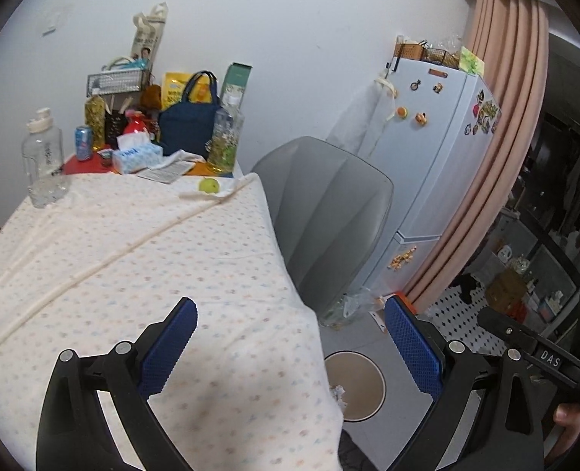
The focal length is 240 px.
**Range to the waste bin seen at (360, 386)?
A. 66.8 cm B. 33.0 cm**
A

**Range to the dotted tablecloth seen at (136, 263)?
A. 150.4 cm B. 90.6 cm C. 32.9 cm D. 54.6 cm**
C

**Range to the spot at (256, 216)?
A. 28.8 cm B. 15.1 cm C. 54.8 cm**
C

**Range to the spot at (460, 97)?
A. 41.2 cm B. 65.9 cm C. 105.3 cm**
B

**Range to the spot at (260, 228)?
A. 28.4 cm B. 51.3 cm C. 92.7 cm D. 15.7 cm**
B

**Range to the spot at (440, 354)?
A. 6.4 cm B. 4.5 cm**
A

